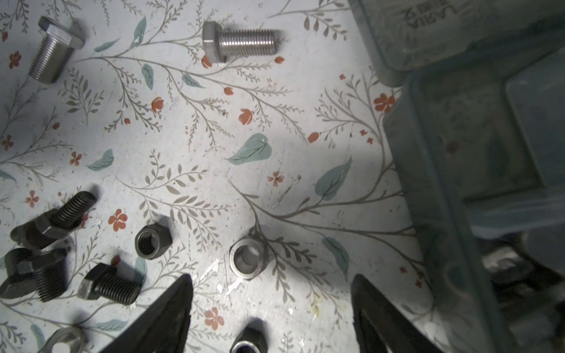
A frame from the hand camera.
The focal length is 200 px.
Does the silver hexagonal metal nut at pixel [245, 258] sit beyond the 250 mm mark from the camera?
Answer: No.
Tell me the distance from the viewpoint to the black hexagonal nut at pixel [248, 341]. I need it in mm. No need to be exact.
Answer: About 123 mm from the camera.
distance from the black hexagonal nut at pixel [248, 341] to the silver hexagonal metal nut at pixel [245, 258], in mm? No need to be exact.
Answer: They're about 45 mm apart.
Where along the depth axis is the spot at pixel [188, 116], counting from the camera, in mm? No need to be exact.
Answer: 158 mm, roughly.
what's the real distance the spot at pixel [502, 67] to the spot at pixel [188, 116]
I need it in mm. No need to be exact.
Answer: Estimated: 194 mm.
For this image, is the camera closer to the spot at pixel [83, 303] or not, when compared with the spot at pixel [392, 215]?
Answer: No.
